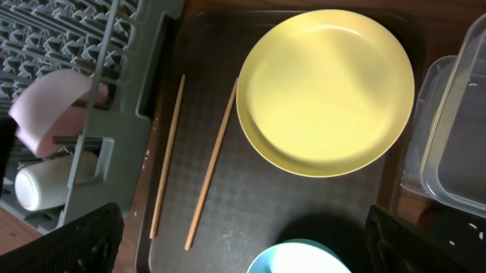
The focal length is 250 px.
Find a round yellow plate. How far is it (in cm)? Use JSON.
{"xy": [324, 95], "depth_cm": 28.3}
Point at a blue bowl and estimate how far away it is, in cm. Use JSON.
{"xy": [299, 255], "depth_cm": 27.2}
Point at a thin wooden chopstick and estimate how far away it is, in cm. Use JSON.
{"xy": [218, 143], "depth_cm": 32.6}
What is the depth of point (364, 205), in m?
0.264
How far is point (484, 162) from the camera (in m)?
0.230
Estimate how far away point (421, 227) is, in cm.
24.5
